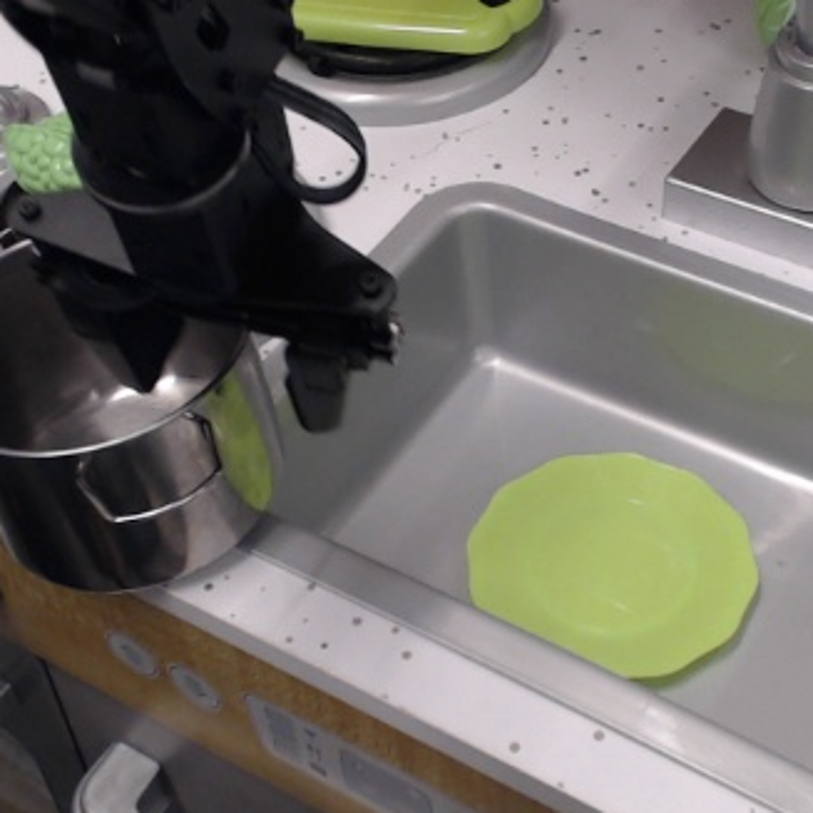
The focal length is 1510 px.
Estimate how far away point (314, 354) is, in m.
0.385
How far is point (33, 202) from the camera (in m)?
0.390
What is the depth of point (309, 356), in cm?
38.6
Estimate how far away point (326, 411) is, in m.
0.412
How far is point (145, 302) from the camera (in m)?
0.406
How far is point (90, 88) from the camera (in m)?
0.315
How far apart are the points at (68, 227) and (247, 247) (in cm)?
4.8
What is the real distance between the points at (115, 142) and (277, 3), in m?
0.047
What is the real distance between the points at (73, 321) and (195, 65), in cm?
12.8
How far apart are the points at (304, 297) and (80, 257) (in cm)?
6.5
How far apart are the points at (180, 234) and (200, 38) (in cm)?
6.8
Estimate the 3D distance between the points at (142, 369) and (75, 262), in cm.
5.0
